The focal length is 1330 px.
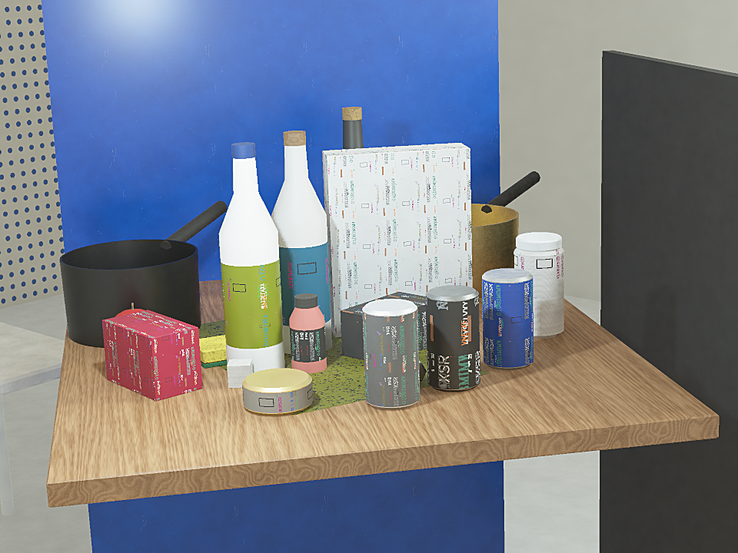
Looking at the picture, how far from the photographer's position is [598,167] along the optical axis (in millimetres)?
4632

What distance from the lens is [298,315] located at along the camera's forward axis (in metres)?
1.734

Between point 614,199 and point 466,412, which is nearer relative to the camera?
point 466,412

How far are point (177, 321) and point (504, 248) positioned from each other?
0.605m

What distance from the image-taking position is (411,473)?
2520 mm

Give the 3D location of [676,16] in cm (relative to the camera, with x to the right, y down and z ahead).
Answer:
(99.2, -84.1, 431.2)

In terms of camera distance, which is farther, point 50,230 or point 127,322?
point 50,230

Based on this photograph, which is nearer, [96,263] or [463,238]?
[463,238]

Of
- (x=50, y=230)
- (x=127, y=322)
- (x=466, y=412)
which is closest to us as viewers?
(x=466, y=412)

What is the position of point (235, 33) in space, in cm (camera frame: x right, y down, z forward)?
(-22.7, -41.4, 227.3)

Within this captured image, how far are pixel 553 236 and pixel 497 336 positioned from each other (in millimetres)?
206

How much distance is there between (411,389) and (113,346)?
402mm

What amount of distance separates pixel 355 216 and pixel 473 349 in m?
0.316

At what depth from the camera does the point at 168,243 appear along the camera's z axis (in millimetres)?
2035

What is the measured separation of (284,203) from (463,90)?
68.3 cm

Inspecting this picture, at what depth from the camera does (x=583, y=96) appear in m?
4.615

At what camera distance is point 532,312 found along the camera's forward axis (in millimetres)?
1727

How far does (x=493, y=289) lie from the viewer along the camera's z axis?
170.6 cm

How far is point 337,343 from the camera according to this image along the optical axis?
187.1 cm

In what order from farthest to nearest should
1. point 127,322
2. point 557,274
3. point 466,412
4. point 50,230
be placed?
point 50,230
point 557,274
point 127,322
point 466,412

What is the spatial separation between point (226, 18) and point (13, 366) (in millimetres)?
876

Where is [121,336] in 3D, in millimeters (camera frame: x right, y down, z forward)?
(-315, 76, 1696)

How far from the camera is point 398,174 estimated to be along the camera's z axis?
6.095 ft
